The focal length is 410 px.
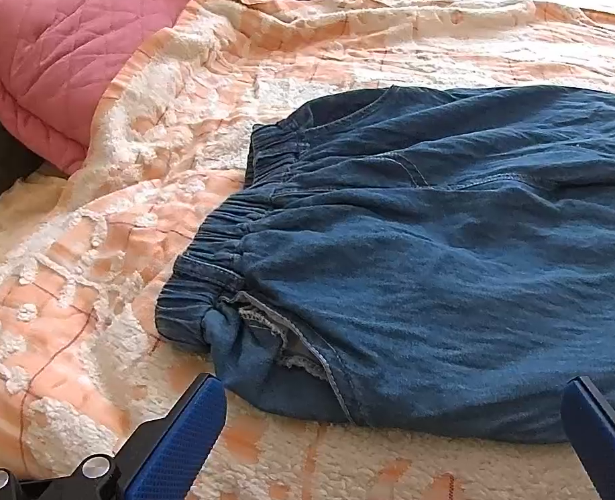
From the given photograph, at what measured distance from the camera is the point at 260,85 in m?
0.464

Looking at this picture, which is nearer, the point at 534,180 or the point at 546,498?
the point at 546,498

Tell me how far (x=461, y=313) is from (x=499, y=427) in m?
0.058

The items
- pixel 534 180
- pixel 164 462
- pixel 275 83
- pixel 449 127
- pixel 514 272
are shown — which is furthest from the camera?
pixel 275 83

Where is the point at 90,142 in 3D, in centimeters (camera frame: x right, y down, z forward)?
(-22.9, -10.9, 37.6)

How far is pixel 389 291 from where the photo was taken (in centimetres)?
19.2

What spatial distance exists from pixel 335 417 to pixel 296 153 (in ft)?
0.654

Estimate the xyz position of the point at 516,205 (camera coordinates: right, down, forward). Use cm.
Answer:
(13.0, -3.0, 23.4)

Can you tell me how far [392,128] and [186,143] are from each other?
0.211 metres

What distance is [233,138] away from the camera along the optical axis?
0.375 metres

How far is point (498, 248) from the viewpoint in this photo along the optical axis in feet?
0.732

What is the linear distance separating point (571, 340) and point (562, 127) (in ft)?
0.817

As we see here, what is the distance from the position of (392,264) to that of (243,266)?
7.5 cm

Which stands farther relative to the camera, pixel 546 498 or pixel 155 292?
pixel 155 292

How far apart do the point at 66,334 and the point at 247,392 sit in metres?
0.146

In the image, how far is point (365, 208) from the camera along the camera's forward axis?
0.243 metres

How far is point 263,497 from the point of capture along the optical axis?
159 millimetres

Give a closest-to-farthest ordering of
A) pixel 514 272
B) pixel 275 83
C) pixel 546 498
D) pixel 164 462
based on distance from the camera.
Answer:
pixel 164 462, pixel 546 498, pixel 514 272, pixel 275 83

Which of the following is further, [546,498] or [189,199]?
[189,199]

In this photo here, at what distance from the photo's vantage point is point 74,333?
0.239 metres

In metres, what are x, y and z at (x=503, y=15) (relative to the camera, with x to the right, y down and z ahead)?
(0.288, -0.379, 0.523)

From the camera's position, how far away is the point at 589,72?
407 mm

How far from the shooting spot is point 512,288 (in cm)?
19.0
